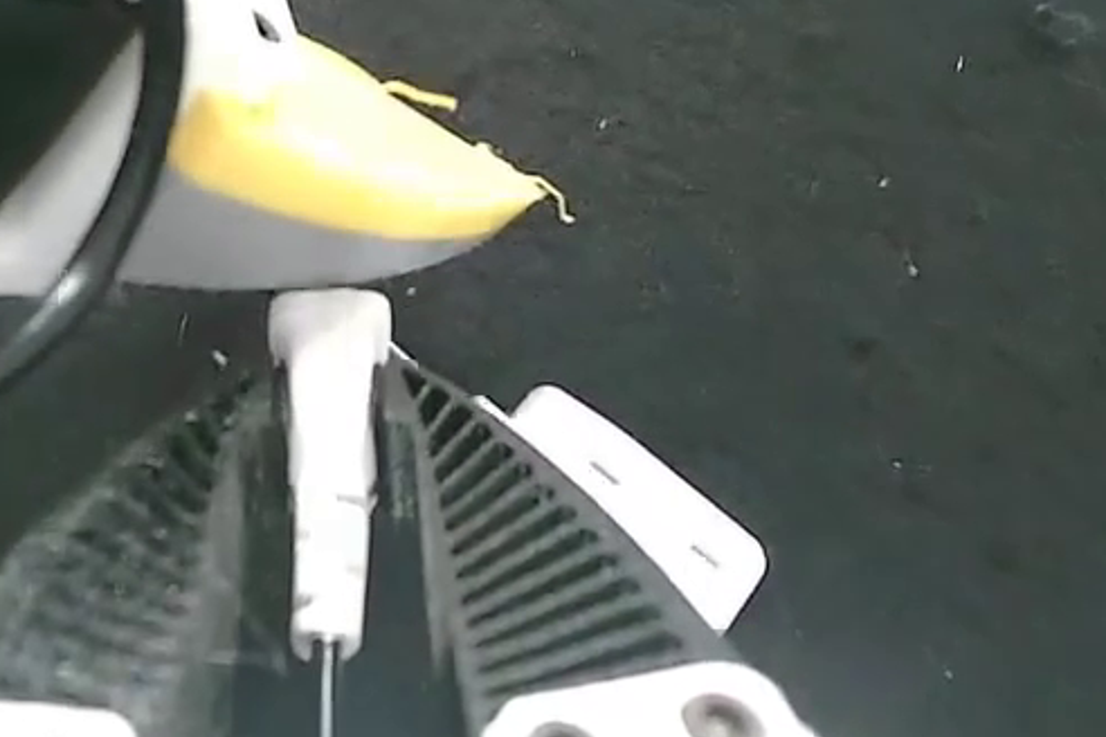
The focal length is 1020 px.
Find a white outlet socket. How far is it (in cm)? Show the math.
Pixel: (644, 511)
Endpoints: (532, 391), (750, 598)
Apparent span = √((750 − 532)² + (598 − 391)²) = 301 px
Physical span ≈ 5.0 cm
Distance from the camera = focal length × physical span ÷ apparent span = 1020 × 5.0 ÷ 301 = 16.9 cm
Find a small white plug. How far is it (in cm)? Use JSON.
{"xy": [329, 506], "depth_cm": 11.8}
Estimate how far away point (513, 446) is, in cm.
11.0
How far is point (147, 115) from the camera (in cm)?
8.8
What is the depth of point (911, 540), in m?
0.199
